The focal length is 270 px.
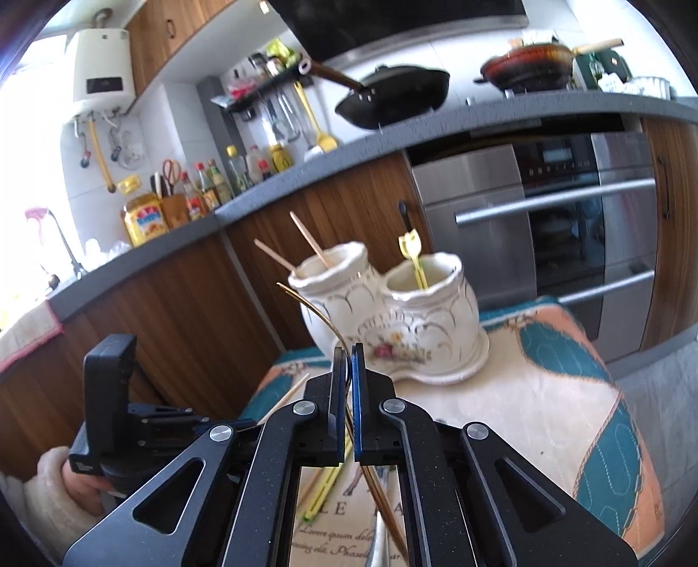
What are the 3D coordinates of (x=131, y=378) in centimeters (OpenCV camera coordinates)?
(-38.4, 16.0, 33.9)

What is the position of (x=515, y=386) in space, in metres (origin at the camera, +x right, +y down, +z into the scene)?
(0.159, 0.094, 0.209)

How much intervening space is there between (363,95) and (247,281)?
1.847 feet

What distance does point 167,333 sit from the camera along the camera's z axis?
1.441ft

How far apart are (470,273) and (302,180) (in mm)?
378

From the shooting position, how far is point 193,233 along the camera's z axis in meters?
0.511

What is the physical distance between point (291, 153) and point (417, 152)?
73.3cm

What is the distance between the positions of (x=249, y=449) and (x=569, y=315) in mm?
366

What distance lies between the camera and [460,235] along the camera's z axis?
0.472 m

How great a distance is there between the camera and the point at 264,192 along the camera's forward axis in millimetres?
516

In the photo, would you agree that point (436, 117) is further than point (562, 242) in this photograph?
No

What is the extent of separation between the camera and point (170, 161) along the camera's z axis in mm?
802

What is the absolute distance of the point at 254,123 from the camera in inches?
39.36

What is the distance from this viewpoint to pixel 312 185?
1.670ft

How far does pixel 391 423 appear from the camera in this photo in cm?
7.5

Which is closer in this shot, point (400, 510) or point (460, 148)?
point (400, 510)

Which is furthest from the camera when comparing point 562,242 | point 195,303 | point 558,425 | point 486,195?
point 562,242
